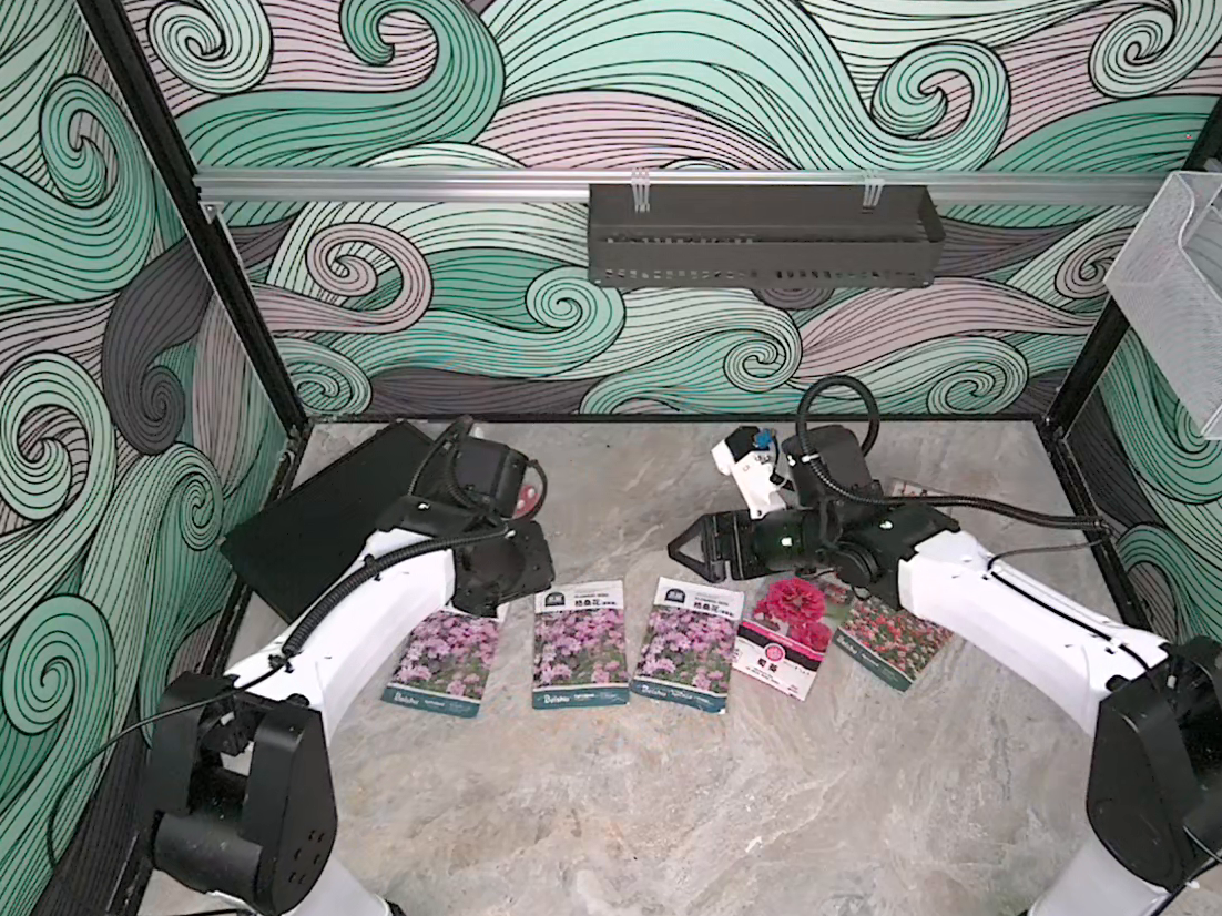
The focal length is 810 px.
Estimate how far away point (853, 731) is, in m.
0.919
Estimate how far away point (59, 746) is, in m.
0.773
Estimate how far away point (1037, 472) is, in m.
1.178
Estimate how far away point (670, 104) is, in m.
0.905
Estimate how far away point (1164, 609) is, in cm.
103.8
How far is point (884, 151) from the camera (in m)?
0.953
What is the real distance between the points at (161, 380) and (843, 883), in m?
0.935
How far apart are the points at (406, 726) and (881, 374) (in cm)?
83.3
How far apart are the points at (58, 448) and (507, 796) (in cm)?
56.6
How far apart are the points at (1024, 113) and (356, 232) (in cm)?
81.7
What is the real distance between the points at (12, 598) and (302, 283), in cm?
54.0
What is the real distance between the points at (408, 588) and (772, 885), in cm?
50.6
